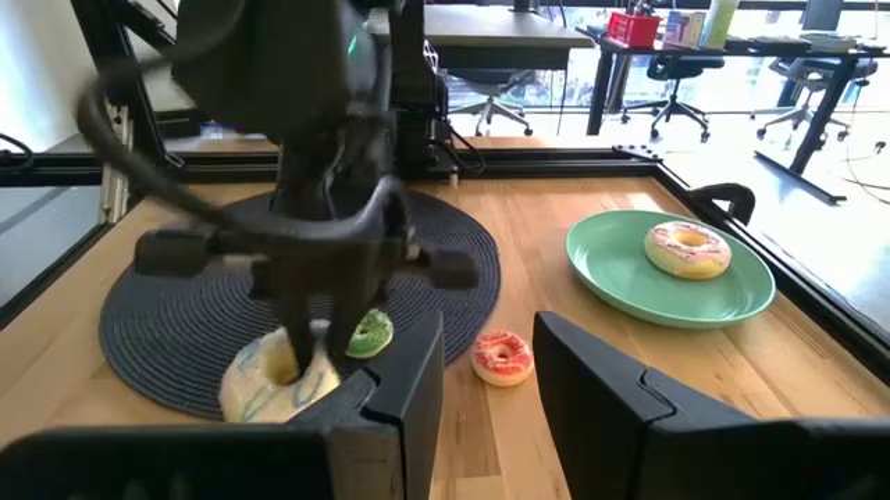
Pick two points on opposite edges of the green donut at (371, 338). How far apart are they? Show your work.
True size ≈ 4.2 cm
Opposite edges: (362, 357), (384, 313)
Size in the image = √((384 − 362)² + (357 − 313)²) = 49 px
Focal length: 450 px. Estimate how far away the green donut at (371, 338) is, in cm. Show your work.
Distance from the camera = focal length × true size ÷ size in the image = 450 × 4.2 ÷ 49 = 38.6 cm
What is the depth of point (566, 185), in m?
0.656
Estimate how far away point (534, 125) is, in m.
3.281
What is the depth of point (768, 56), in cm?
211.3
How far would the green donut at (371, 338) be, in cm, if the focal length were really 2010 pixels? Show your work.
Distance from the camera = focal length × true size ÷ size in the image = 2010 × 4.2 ÷ 49 = 172.3 cm
